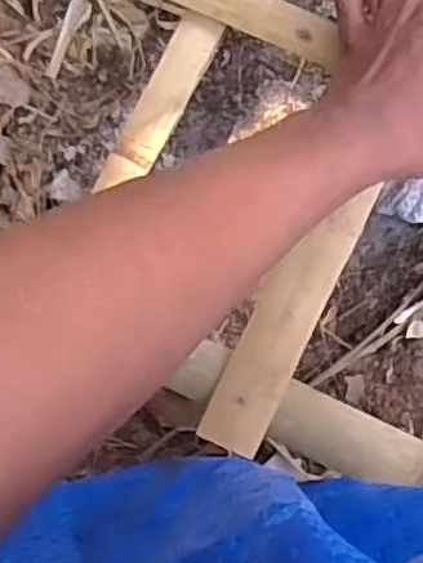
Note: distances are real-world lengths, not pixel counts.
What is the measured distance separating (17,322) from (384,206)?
283 mm

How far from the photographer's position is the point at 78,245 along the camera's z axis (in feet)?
0.654

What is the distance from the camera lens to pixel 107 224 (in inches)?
8.30

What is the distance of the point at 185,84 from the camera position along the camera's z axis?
1.422ft

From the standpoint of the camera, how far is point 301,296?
402mm

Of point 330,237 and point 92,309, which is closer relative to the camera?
point 92,309

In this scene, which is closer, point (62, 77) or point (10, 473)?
point (10, 473)

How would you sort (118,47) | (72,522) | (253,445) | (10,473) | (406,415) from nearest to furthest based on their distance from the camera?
(10,473), (72,522), (253,445), (406,415), (118,47)

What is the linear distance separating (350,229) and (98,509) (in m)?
0.205

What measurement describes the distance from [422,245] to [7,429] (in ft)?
1.171

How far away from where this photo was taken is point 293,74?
483 mm

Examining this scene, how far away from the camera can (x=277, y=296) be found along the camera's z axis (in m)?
0.404

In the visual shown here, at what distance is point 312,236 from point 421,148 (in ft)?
0.290

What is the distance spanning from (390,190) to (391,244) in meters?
0.065

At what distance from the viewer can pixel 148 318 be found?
0.683ft

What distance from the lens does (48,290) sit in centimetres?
18.3

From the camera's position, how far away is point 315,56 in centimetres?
41.6

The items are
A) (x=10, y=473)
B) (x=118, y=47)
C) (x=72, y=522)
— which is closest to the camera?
(x=10, y=473)

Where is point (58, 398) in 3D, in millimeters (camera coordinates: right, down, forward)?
(-36, 28, 177)

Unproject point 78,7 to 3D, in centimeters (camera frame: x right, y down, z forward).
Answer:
(-8.7, -18.1, 50.5)

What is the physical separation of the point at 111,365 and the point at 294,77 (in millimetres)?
336

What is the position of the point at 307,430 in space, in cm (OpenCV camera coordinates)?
(5.3, 8.3, 39.8)
